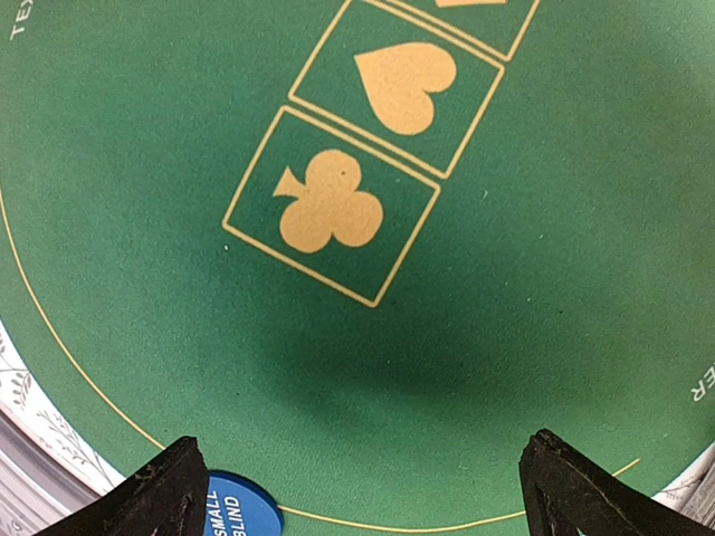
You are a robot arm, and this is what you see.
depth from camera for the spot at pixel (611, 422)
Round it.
0.12 metres from the camera.
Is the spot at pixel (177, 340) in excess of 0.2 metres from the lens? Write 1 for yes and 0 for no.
0
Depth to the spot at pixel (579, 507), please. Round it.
0.06 metres.
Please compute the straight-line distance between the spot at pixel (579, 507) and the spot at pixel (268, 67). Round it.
Around 0.15 metres, point to point.
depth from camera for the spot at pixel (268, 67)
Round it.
Its depth is about 0.11 metres.
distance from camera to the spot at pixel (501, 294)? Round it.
The depth is 0.12 metres.
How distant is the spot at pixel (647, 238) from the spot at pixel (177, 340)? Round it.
About 0.17 metres apart.
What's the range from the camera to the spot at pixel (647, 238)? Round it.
The camera is 0.11 metres from the spot at pixel (647, 238).
